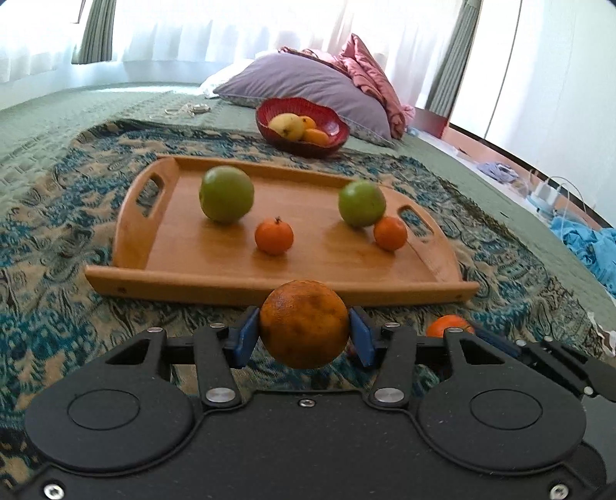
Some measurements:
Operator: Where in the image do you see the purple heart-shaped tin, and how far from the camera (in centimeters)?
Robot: I can't find the purple heart-shaped tin in this picture.
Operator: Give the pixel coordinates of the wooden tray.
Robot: (161, 286)
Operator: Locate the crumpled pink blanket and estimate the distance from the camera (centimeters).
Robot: (369, 69), 106 centimeters
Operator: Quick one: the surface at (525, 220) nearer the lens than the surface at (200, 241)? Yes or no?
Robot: No
